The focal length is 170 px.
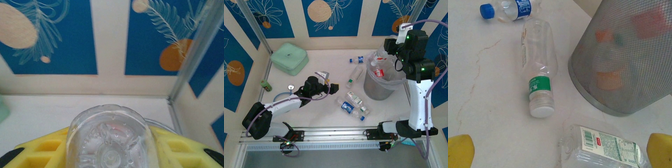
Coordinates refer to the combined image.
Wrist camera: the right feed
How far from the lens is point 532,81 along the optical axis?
0.946ft

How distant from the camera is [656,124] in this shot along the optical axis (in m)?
0.432

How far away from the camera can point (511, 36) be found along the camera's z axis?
0.394m

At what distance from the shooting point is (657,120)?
17.43 inches

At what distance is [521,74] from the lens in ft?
1.104

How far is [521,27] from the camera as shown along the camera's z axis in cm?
42.7

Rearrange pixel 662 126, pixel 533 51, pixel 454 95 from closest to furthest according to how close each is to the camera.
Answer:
1. pixel 454 95
2. pixel 533 51
3. pixel 662 126

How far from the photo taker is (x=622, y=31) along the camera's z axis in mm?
270

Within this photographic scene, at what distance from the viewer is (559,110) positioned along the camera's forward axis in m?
0.327

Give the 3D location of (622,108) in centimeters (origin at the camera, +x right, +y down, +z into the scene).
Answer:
(13.0, 5.0, 36.0)

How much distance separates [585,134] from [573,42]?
311mm

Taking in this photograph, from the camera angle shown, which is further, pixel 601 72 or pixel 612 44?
pixel 601 72

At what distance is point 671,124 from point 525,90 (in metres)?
0.397

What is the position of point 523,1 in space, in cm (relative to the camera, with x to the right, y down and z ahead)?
(-8.6, -19.6, 40.1)

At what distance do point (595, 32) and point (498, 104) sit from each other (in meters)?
0.211

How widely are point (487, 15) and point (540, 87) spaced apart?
0.216 meters

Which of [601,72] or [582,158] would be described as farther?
[601,72]
